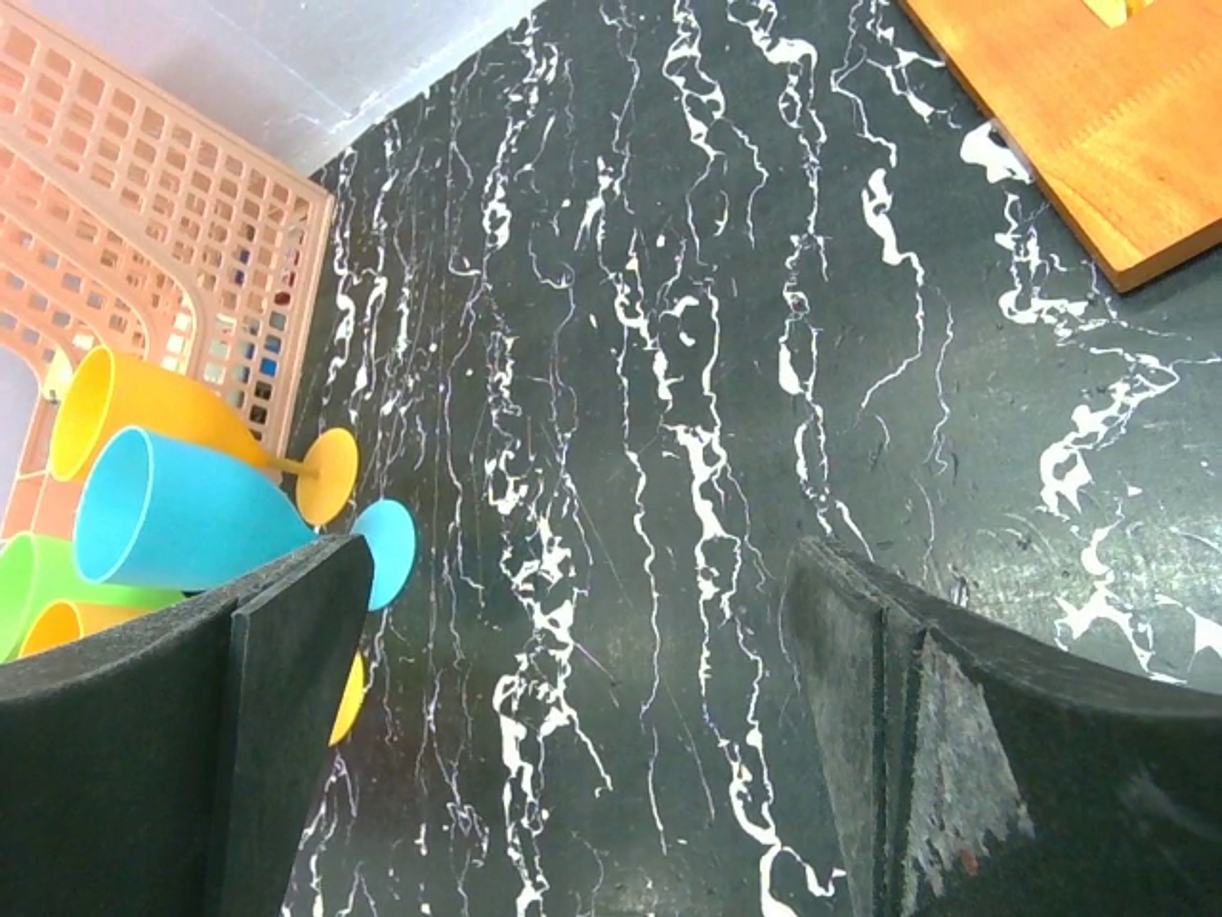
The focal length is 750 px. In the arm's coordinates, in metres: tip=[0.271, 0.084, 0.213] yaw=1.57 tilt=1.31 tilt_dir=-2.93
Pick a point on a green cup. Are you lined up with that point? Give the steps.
Green cup: pixel (41, 577)
Going straight down, the gripper lands at: (888, 643)
Offset right in the image ~ -0.407 m
Offset up in the image ~ 0.052 m
Image right, in the arm's axes = (cos(yaw), sin(yaw)) = (cos(1.57), sin(1.57)) = (0.001, 1.000)
Image up, in the arm's axes = (-sin(yaw), cos(yaw)) = (-1.000, 0.001)
Move = offset right * image right + offset up * image up = -0.407 * (0.001, 1.000) + 0.052 * (-1.000, 0.001) = (-0.052, -0.407) m
Goal = tip + move = (0.271, 0.084) + (-0.052, -0.407) = (0.219, -0.323) m
Length of the move = sqrt((-0.052)**2 + (-0.407)**2) = 0.410 m
Lined up (within 0.02 m)? 0.410 >= 0.02, so no
